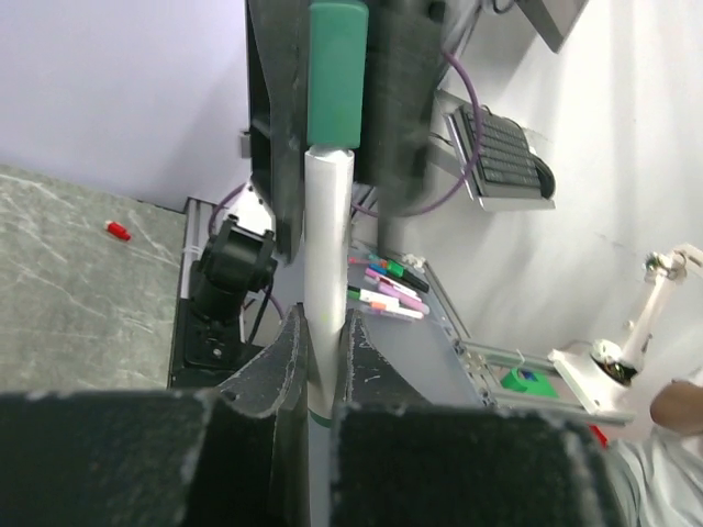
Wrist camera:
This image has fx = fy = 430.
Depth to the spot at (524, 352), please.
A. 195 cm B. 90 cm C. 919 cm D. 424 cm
B.
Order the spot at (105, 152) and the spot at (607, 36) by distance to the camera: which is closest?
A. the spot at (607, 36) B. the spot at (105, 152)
B.
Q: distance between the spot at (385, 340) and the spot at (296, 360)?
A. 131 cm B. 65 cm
B.
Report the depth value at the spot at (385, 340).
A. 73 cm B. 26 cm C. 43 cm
A.
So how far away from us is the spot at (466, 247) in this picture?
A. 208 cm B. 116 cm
B.
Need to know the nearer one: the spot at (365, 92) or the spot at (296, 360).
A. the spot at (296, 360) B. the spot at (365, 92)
A.
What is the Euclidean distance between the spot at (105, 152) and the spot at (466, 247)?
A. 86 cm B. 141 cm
A.
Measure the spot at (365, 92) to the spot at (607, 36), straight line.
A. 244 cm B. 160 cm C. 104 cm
C.
